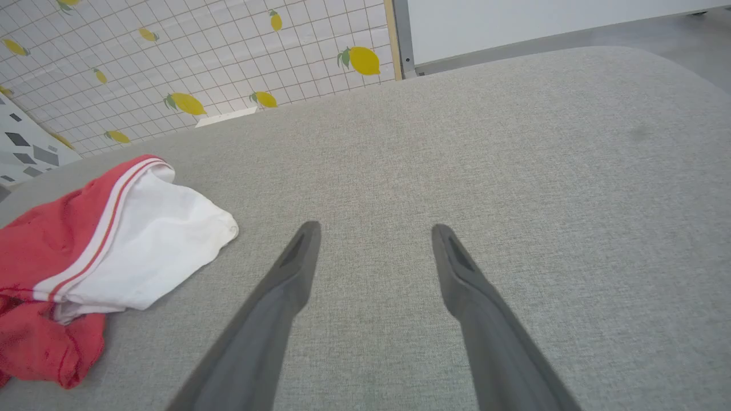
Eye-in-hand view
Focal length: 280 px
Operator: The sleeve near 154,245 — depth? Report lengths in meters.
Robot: 0.224 m
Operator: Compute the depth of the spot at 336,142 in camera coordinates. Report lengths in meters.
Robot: 0.294 m
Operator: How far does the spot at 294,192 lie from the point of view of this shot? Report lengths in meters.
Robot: 0.254 m
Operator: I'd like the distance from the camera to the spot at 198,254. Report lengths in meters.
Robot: 0.228 m
